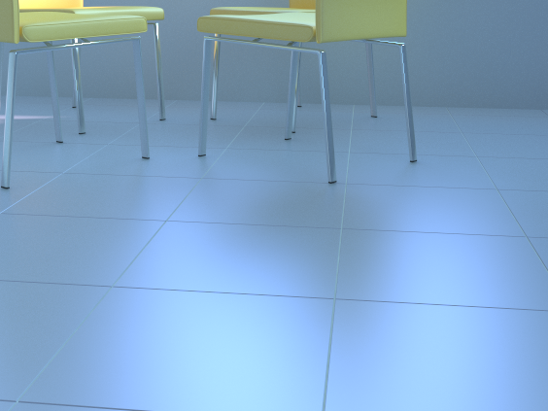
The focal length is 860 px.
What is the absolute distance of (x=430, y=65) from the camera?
331 cm

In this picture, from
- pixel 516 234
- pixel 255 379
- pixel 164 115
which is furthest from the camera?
pixel 164 115

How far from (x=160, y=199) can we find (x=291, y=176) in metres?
0.39

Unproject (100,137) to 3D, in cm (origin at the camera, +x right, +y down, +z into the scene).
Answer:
(-53, -21, 263)

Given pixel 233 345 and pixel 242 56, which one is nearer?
pixel 233 345

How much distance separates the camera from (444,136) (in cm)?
272

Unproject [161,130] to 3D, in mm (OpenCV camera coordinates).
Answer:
(-361, -241, 2757)

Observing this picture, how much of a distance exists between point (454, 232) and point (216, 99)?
1.44m

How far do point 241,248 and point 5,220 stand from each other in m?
0.51

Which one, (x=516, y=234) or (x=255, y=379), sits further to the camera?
(x=516, y=234)

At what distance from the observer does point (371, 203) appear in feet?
6.23

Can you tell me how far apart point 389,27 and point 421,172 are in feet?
1.23

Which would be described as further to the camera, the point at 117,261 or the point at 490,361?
the point at 117,261

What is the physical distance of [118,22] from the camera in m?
2.15

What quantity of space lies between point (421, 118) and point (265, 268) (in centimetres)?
175

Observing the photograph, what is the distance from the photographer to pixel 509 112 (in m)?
3.24

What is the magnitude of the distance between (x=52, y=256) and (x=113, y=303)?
0.26 metres

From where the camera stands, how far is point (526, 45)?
326 centimetres

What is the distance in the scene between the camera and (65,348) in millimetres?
1136

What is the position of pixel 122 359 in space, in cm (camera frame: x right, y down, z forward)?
(-19, 20, 110)

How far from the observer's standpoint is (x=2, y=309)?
1262 millimetres

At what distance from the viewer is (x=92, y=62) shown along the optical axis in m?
3.44

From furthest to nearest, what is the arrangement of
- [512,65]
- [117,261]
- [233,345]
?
[512,65] → [117,261] → [233,345]
